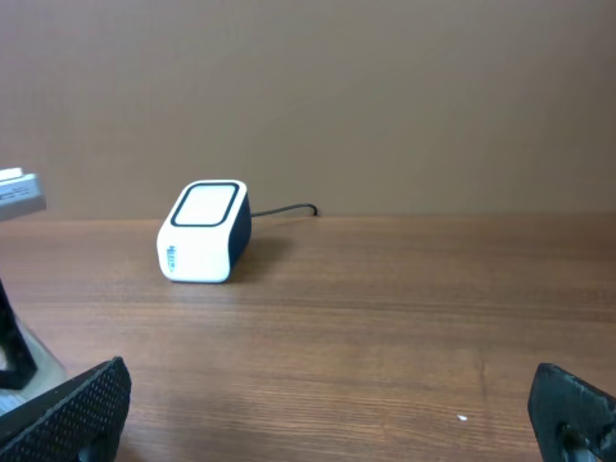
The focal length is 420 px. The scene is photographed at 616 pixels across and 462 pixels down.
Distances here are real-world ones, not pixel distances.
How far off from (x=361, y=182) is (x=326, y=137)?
8.3 cm

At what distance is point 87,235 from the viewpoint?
66.4 cm

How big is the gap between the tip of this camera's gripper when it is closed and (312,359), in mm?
279

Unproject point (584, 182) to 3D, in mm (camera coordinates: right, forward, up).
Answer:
(384, 554, 67)

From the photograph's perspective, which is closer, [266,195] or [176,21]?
[176,21]

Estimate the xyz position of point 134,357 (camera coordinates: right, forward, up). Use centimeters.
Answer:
(-15.9, 39.1, -11.6)

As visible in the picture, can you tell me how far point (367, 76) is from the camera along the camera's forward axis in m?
0.545

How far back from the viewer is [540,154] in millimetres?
549

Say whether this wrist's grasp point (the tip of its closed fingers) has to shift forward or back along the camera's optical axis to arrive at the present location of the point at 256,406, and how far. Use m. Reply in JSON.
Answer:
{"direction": "forward", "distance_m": 0.228}

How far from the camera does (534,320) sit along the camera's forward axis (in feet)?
1.238

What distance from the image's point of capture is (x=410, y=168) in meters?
0.591

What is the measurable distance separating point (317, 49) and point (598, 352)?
0.459 meters

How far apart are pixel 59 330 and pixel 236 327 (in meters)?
0.189

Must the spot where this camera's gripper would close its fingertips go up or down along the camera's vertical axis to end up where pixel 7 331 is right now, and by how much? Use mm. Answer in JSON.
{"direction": "down", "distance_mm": 21}

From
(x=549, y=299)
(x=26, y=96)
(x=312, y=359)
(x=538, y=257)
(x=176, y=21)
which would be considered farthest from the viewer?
(x=26, y=96)

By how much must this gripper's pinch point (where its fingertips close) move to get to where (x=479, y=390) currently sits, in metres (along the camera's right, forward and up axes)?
(0.127, 0.218, -0.088)

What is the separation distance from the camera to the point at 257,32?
0.545 meters

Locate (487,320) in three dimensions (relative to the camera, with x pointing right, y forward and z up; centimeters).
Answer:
(17.0, 38.4, -8.4)

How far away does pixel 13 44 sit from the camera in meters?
0.611

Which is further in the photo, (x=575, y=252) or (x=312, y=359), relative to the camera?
(x=575, y=252)

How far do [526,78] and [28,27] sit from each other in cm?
67.9

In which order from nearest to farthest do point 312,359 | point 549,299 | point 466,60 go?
point 312,359, point 549,299, point 466,60

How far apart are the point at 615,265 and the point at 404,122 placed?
30.6 cm

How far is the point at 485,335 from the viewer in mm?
366

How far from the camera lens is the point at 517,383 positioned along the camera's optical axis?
1.032ft

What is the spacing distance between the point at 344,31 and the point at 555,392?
527 millimetres

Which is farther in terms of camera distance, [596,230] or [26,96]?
[26,96]
